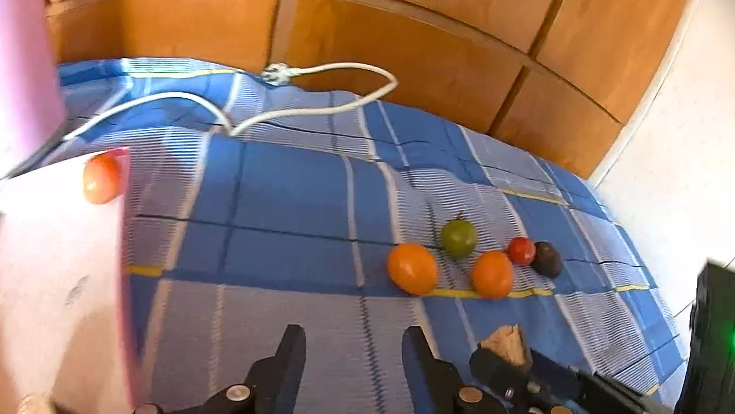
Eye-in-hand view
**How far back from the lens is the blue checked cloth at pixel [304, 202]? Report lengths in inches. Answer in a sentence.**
From the viewpoint of this photo, the blue checked cloth at pixel [304, 202] is 9.8 inches away.

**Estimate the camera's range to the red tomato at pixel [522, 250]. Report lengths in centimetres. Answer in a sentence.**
The z-distance from the camera to the red tomato at pixel [522, 250] is 27.2 centimetres.

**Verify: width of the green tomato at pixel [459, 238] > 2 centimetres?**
Yep.

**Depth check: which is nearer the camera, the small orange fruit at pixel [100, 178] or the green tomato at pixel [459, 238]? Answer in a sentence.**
In the comparison between the small orange fruit at pixel [100, 178] and the green tomato at pixel [459, 238], the closer to the camera is the small orange fruit.

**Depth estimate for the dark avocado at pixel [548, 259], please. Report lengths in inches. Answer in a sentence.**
The dark avocado at pixel [548, 259] lies at roughly 10.8 inches from the camera.

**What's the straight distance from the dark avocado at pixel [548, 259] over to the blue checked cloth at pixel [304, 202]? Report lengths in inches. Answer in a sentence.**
The dark avocado at pixel [548, 259] and the blue checked cloth at pixel [304, 202] sit about 9.7 inches from each other.

